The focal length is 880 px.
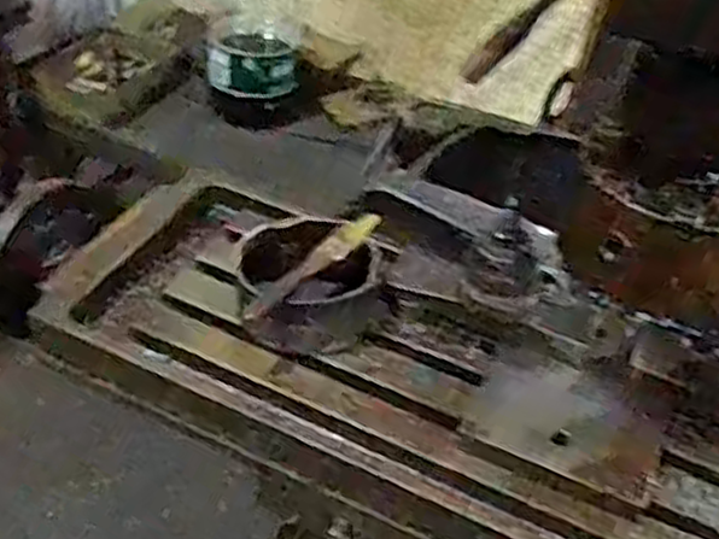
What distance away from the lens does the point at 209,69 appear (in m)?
1.658

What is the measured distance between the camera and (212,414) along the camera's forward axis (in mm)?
667

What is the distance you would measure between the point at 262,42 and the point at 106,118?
36.1 cm

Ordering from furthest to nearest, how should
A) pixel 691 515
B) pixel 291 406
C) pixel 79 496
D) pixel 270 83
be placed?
1. pixel 270 83
2. pixel 79 496
3. pixel 291 406
4. pixel 691 515

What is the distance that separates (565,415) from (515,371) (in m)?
0.048

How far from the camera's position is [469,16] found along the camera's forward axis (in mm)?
1816

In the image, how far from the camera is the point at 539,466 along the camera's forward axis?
604 mm

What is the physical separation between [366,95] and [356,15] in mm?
336

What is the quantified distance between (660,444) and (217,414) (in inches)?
12.78

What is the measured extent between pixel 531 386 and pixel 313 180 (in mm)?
1135

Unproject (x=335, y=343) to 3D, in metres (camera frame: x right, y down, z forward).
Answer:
(-0.019, 0.057, 0.684)

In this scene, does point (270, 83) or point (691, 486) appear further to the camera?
point (270, 83)

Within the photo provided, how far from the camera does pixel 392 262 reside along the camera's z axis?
699 millimetres

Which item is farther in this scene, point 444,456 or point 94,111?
point 94,111

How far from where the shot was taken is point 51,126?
1.777 metres

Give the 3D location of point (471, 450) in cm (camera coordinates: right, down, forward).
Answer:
(7.8, 12.7, 61.8)

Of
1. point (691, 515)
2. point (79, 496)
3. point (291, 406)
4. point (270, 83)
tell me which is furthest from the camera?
point (270, 83)

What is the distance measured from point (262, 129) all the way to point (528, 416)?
1.182 meters

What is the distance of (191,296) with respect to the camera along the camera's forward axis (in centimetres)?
73.9

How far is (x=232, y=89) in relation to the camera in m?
1.667

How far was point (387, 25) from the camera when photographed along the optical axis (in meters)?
1.915

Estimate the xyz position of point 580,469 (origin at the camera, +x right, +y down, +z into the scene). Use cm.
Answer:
(15.1, 13.7, 60.8)

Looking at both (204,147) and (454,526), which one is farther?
(204,147)
